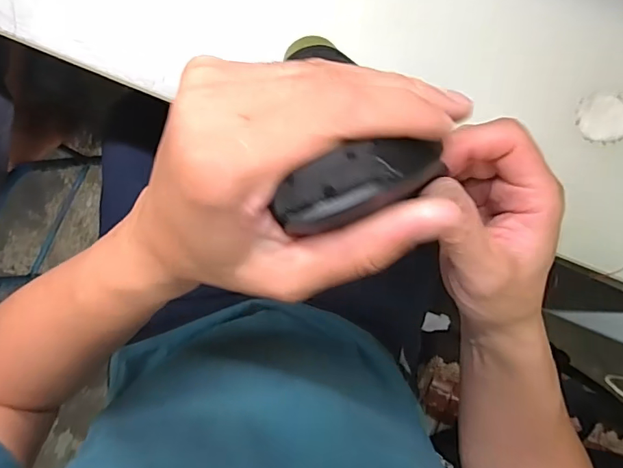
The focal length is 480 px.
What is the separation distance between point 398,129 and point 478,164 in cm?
13.3

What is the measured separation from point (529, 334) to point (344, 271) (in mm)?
183

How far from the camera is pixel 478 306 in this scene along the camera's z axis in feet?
0.906

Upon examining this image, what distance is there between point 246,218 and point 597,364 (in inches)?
50.84

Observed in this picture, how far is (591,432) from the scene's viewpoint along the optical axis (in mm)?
709

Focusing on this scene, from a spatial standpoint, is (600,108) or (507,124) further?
(600,108)

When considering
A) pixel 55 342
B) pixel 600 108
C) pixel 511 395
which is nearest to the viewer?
pixel 55 342

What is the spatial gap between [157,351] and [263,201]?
40.6 cm

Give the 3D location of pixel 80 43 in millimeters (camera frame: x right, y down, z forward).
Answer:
(-196, -162, 376)

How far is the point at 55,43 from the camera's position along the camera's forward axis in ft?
1.227

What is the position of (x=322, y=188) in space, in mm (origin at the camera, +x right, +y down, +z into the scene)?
(3, -15, 155)

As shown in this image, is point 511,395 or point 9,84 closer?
point 511,395

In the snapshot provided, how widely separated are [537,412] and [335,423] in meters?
0.131

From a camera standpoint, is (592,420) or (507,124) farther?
(592,420)

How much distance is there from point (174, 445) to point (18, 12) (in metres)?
0.362

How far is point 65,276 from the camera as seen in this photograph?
10.91 inches

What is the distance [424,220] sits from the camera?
16.7 centimetres

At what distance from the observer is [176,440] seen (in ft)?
1.029

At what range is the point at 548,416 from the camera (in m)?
0.333

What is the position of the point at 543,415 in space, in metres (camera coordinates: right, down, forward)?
(0.147, 0.114, 0.332)

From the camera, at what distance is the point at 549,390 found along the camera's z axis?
329mm

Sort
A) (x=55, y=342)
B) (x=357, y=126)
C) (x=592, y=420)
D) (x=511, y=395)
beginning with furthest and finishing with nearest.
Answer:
(x=592, y=420), (x=511, y=395), (x=55, y=342), (x=357, y=126)

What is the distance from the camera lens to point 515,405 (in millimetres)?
337
